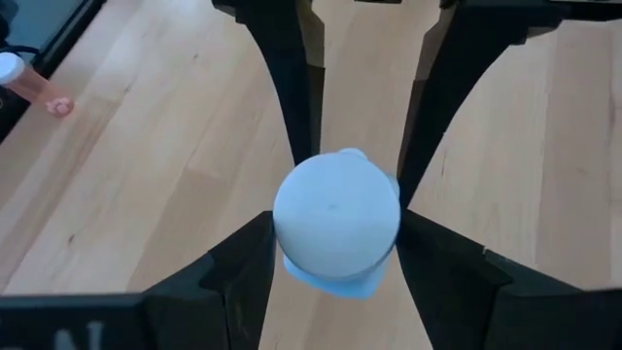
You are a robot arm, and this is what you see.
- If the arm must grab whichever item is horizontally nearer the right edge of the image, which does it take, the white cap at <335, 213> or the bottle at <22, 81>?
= the white cap
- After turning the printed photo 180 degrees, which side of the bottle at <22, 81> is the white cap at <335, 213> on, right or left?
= left
